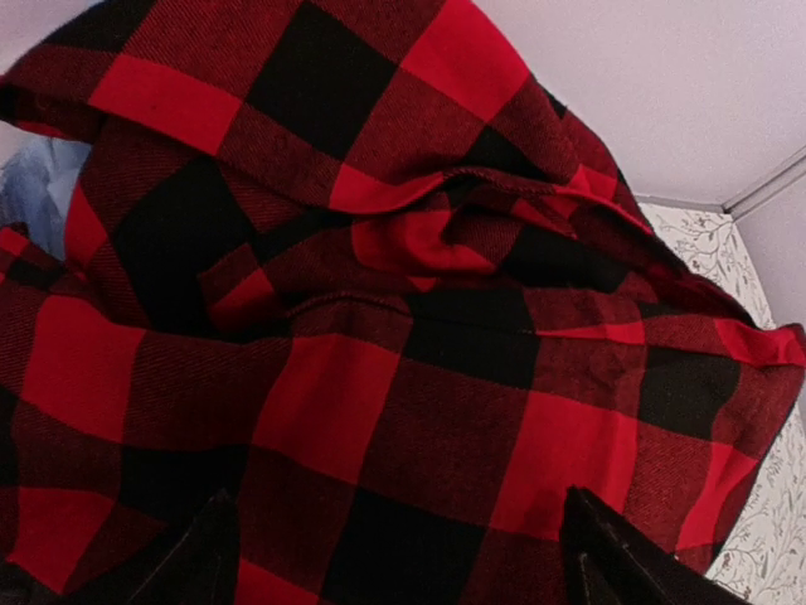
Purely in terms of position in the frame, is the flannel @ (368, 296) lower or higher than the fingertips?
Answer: In the frame, the flannel @ (368, 296) appears higher than the fingertips.
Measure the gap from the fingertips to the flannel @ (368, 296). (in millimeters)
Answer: 57 millimeters in a straight line.
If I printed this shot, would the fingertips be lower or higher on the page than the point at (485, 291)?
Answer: In the shot, the fingertips appear lower than the point at (485, 291).
